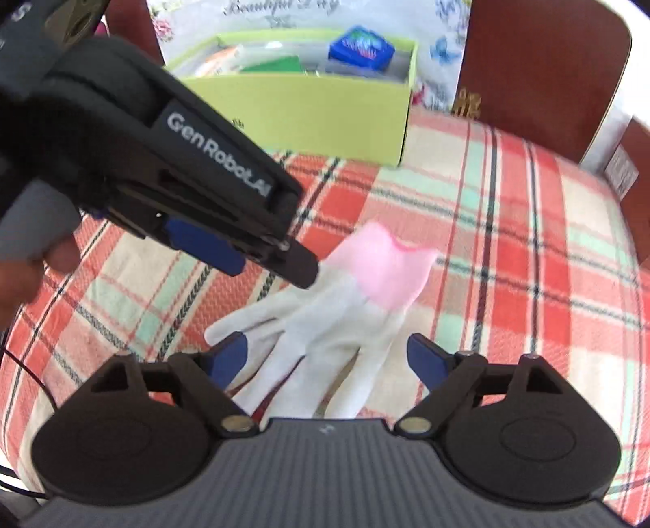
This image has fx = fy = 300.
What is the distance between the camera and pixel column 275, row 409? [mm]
167 mm

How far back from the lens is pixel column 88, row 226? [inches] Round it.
10 in

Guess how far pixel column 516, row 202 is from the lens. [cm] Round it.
25 cm

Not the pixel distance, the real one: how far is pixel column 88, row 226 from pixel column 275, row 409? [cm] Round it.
28 cm

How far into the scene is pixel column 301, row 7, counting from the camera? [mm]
280 mm

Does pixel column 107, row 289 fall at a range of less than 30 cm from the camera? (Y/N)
Y

